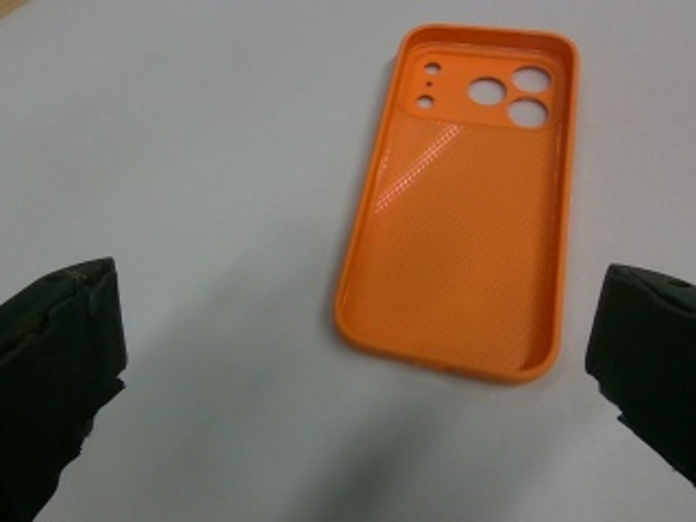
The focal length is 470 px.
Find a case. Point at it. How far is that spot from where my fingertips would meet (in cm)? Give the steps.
Where the fingertips would meet: at (351, 292), depth ≈ 11.4 cm
Case: at (460, 218), depth ≈ 18.4 cm
Forward = object depth - fingertip depth = 18.4 - 11.4 = 7.0 cm
Right of the fingertips ≈ 4.8 cm
Down from the fingertips ≈ -2.4 cm
Total distance = √(forward² + right² + down²) = √(7.0² + 4.8² + (-2.4)²) = 8.8 cm
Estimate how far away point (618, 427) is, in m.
0.146
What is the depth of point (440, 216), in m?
0.185
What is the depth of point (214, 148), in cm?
21.7
